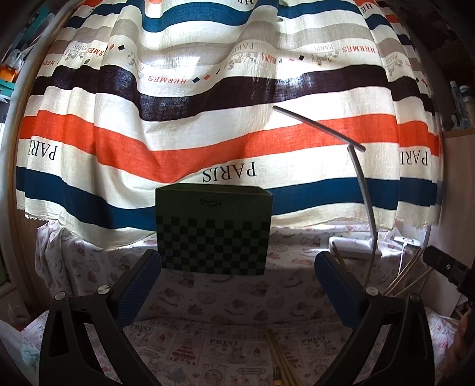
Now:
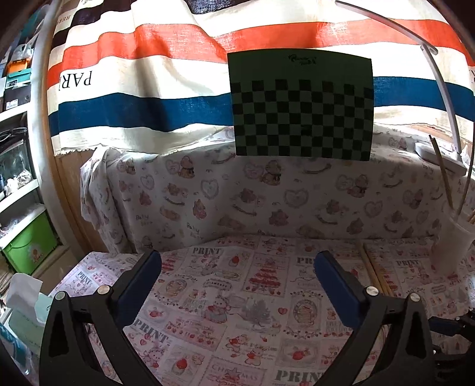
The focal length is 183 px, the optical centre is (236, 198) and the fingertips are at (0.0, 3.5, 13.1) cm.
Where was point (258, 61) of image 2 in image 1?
[176, 201]
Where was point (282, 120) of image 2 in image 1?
[191, 248]
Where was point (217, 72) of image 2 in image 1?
[151, 187]
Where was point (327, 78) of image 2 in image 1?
[229, 217]
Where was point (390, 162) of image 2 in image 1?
[288, 269]
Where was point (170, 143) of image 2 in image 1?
[113, 241]
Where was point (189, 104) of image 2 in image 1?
[128, 213]
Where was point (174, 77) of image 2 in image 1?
[117, 188]
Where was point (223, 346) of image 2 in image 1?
out of view
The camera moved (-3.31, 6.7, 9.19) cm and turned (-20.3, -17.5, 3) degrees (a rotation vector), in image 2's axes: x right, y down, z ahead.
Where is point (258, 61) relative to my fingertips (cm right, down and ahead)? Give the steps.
Same point in image 1: (176, 201)
Lens distortion: too large to triangulate
Depth by eye ≈ 16.0 cm
Right of the camera ≈ 2.4 cm
Down from the camera ≈ -15.1 cm
From the fingertips = (right, down, depth) - fingertips = (2.4, -15.1, 16.0) - (0.0, 3.5, 13.1) = (2.4, -18.6, 2.9) cm
Would the fingertips close on that exact spot? no
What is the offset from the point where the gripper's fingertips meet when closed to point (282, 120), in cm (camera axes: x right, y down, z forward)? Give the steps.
Same point in image 1: (191, 248)
Lens distortion: too large to triangulate
Depth by eye ≈ 19.0 cm
Right of the camera ≈ 5.2 cm
Down from the camera ≈ -8.8 cm
From the fingertips = (right, down, depth) - fingertips = (5.2, -8.8, 19.0) - (0.0, 3.5, 13.1) = (5.2, -12.3, 5.9) cm
Would the fingertips close on that exact spot? no
